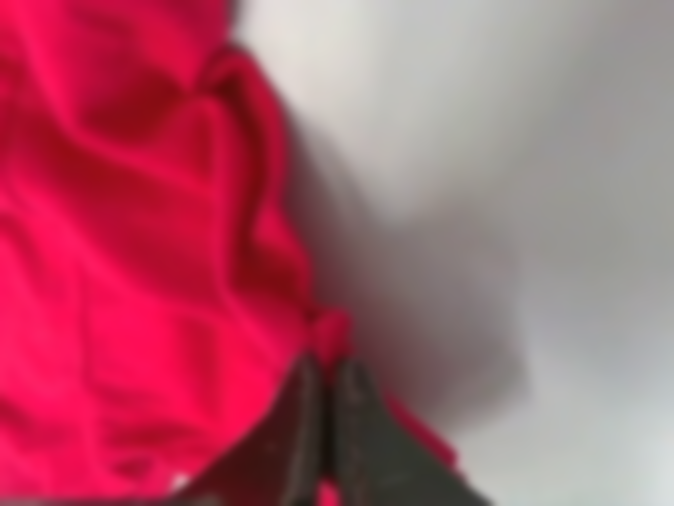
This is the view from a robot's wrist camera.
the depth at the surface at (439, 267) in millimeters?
I'd estimate 159 mm.
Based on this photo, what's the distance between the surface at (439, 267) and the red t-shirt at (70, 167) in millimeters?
~87 mm
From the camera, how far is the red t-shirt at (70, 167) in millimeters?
I'd say 168 mm.
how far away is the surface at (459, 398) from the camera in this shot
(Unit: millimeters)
The surface at (459, 398) sits about 172 mm away.
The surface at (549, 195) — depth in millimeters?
Depth: 137 mm.
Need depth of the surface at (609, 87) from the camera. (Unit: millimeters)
Roughly 123 mm from the viewpoint.
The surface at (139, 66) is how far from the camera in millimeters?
That's 149 mm.
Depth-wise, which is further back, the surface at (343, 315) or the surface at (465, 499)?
The surface at (343, 315), it's more distant.
